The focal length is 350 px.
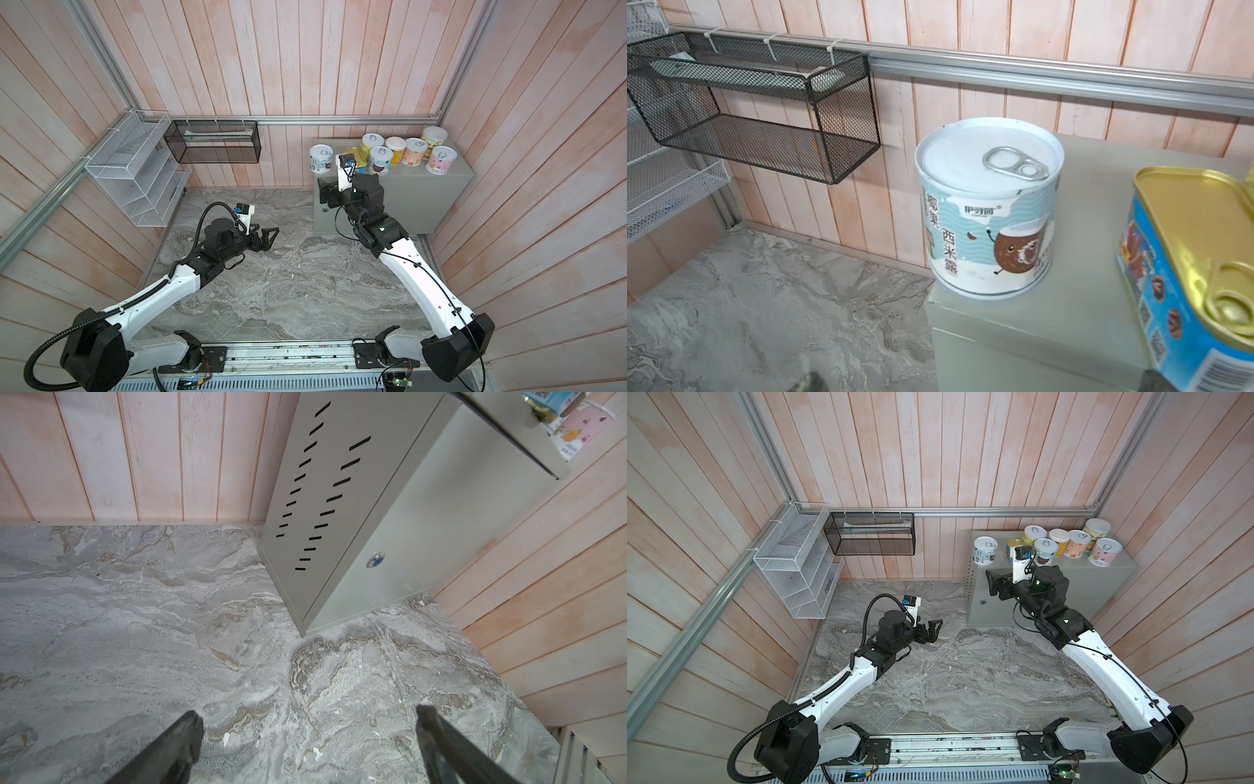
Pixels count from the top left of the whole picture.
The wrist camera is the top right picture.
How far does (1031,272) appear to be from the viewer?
0.17m

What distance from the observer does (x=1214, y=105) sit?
336 mm

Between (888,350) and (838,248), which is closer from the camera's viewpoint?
(888,350)

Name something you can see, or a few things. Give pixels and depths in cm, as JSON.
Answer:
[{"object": "blue rectangular tin", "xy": [1221, 285], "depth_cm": 11.6}]

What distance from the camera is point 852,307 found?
2.054 feet

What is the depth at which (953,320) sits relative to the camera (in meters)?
0.18

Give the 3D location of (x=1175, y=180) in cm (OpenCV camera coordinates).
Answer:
(12.3, -0.8, 16.8)

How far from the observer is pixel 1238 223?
0.14 m

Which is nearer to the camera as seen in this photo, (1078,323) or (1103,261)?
(1078,323)

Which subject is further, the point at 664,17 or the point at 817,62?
the point at 664,17

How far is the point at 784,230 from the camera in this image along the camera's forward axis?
2.683ft

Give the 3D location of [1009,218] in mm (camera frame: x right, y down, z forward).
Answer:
(30, 9, 150)

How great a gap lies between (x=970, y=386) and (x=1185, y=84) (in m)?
0.35

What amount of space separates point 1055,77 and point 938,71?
0.15 m

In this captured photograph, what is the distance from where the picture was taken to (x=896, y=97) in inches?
21.56

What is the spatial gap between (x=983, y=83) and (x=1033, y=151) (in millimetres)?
288

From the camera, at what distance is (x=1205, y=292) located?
115 millimetres

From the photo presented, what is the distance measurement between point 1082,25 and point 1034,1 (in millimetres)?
63
